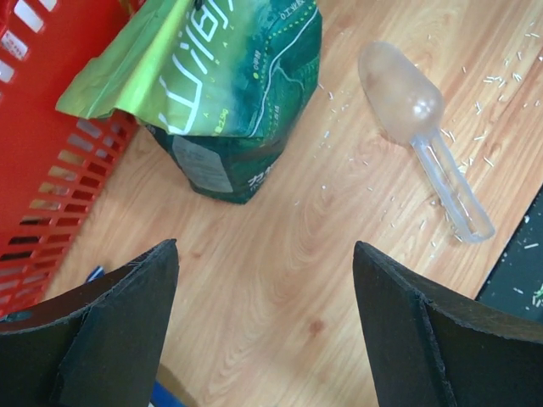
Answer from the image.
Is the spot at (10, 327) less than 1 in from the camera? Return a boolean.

false

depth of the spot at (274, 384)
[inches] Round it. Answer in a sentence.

Measured from the camera, the spot at (274, 384) is 14 in away.

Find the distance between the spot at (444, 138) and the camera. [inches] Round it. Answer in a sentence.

From the lens, the spot at (444, 138) is about 15 in away.

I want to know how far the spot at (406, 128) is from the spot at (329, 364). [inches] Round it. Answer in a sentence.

The direct distance between the spot at (406, 128) and the spot at (329, 364) works out to 10 in.

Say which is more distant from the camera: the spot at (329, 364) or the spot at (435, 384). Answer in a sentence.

Of the spot at (329, 364) and the spot at (435, 384), the one sitting further away is the spot at (329, 364).

